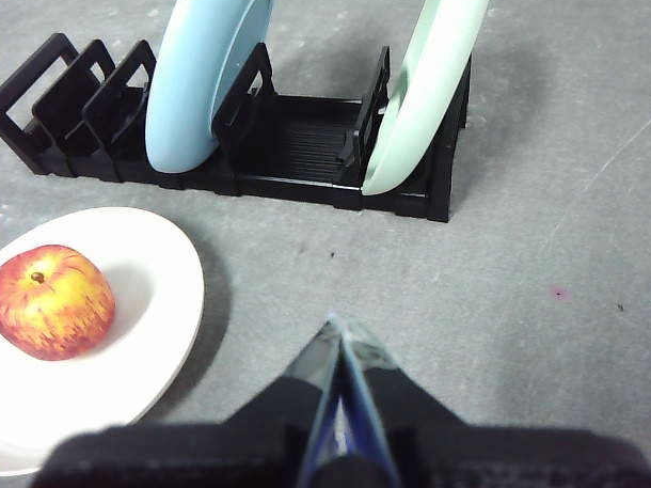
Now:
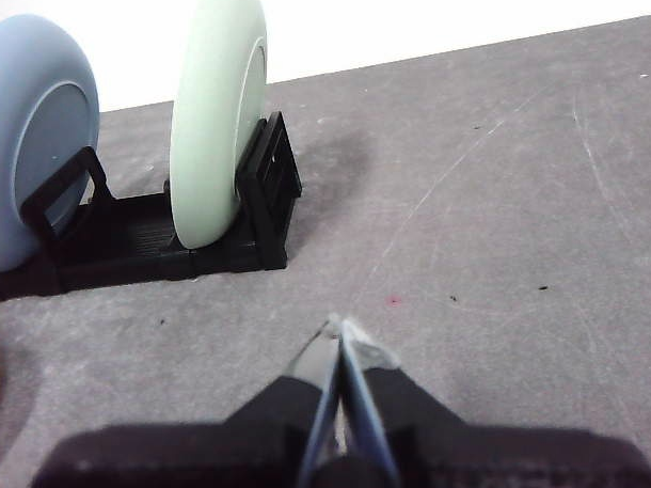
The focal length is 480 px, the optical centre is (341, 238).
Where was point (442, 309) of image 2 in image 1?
[607, 317]
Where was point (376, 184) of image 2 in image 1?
[551, 130]
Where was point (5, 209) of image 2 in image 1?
[204, 128]
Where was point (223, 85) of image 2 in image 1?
[454, 69]
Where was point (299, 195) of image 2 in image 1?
[463, 127]
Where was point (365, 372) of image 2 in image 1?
on the gripper
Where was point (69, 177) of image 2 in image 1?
[247, 82]
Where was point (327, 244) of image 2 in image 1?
[492, 202]
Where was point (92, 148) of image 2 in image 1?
[264, 44]
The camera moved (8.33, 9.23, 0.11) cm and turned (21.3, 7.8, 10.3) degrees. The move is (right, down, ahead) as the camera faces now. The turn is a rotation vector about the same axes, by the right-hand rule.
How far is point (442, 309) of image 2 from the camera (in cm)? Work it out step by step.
Match in image 1: (607, 317)
Lens distortion: small
Without the rotation = (607, 317) rotated by (-21.3, -7.8, -10.3) degrees = (579, 459)
Parallax in y = 459 - 309 = 150 px
Pixels from centre = 459 - 238 = 221 px
Depth = (focal length * move down - pixels from centre * move ahead) / parallax = (480 * 9.23 - 221 * 0.11) / 150 = (4430.4 - 24.31) / 150 = 4406.09 / 150 = 29.4 cm
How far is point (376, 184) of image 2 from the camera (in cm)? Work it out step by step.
Match in image 1: (551, 130)
Lens distortion: small
Without the rotation = (551, 130) rotated by (-21.3, -7.8, -10.3) degrees = (467, 283)
Parallax in y = 283 - 184 = 99 px
Pixels from centre = 283 - 238 = 45 px
Depth = (focal length * move down - pixels from centre * move ahead) / parallax = (480 * 9.23 - 45 * 0.11) / 99 = (4430.4 - 4.95) / 99 = 4425.45 / 99 = 44.7 cm
